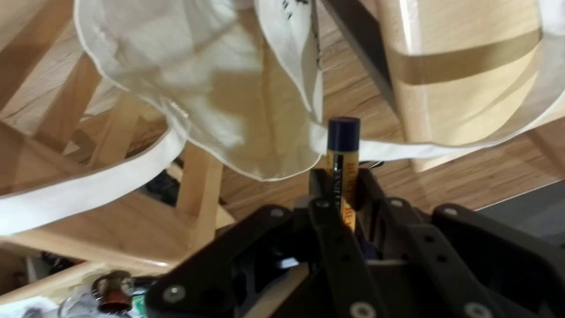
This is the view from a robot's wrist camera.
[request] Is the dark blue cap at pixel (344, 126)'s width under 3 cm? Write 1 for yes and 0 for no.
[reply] 1
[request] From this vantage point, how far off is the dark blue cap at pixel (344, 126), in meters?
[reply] Close to 0.158 m.
